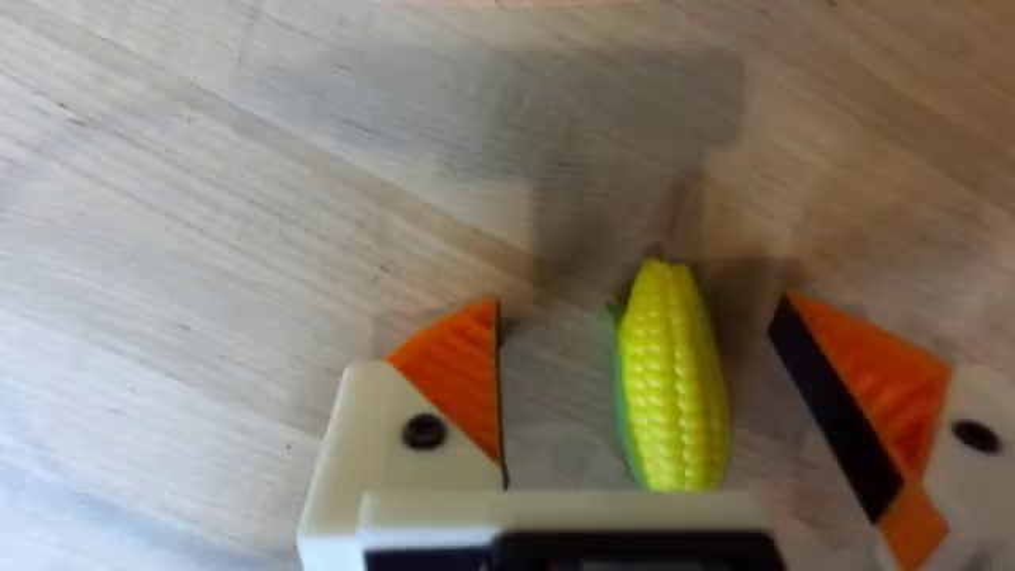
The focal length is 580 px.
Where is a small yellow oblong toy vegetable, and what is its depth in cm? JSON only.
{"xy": [671, 406], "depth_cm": 18.0}
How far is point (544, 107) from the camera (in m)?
0.19
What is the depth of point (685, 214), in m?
0.20
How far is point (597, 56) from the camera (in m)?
0.18
